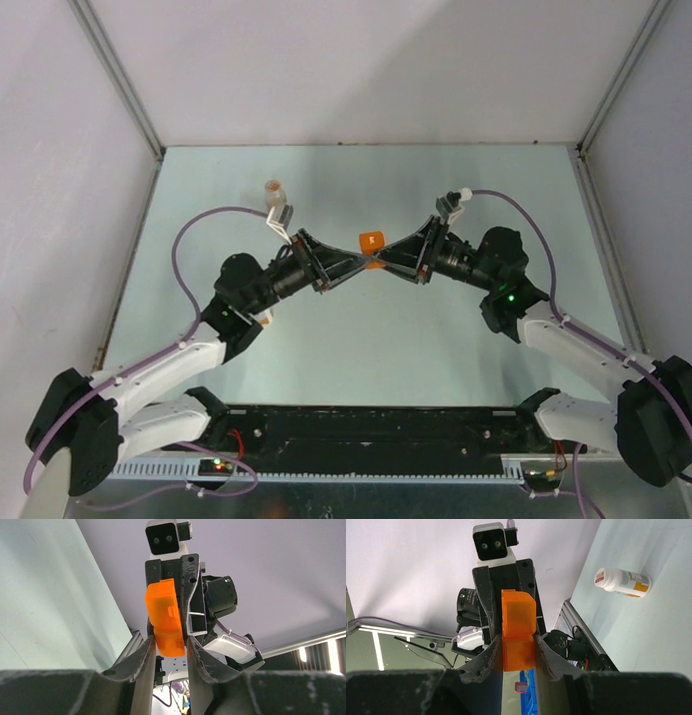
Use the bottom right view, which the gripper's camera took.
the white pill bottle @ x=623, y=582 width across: 5 centimetres
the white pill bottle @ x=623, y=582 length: 12 centimetres
